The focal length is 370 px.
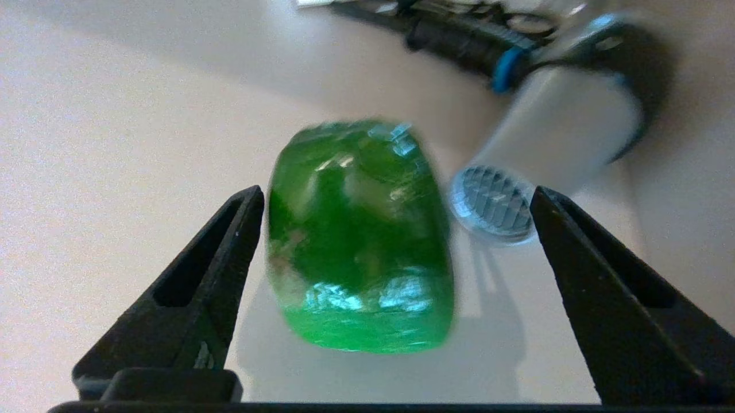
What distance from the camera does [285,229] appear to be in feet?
0.38

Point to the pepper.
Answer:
(359,236)

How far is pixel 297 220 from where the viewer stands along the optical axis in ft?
0.37
